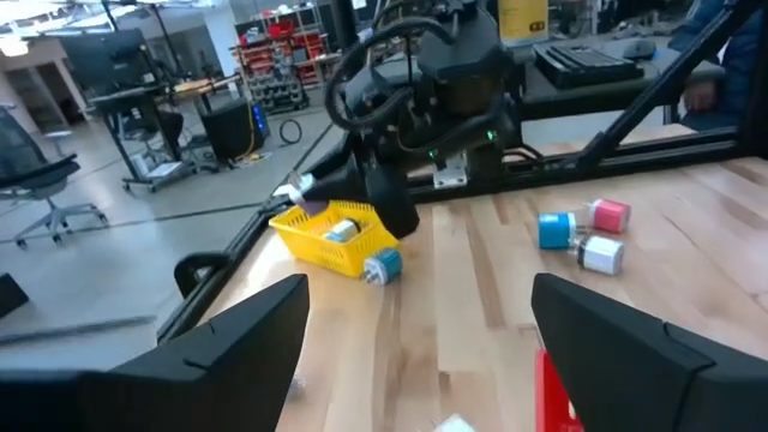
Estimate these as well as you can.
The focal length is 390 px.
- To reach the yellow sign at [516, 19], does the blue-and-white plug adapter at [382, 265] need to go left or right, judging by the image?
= right
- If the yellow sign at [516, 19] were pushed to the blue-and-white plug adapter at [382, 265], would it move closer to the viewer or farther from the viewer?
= closer
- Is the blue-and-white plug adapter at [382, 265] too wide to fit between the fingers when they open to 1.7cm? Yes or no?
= Yes.
